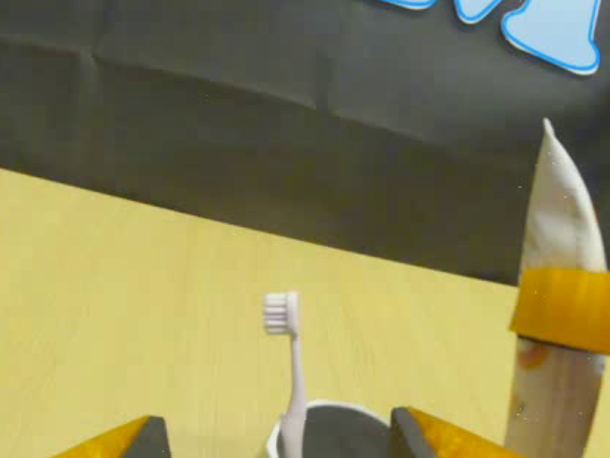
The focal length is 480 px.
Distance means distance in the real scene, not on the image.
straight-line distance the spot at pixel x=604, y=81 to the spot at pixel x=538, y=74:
5.0 in
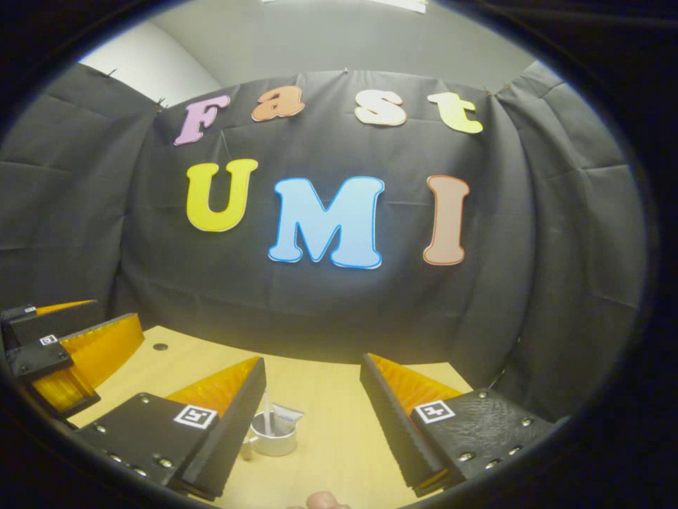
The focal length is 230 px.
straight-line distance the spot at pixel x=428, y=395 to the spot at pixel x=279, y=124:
38.1 in
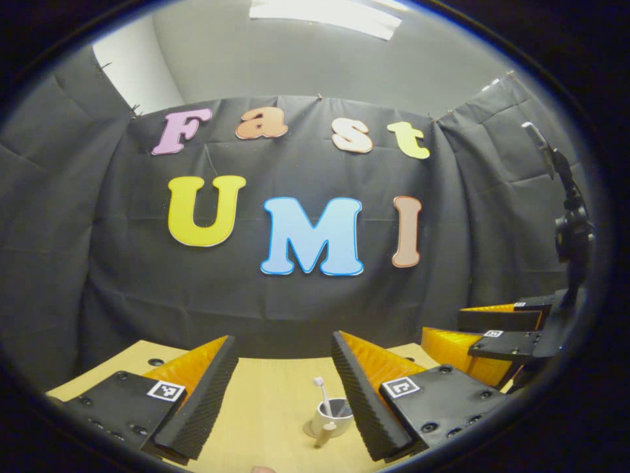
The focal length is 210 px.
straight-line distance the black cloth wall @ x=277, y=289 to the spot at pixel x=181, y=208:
17.2 in
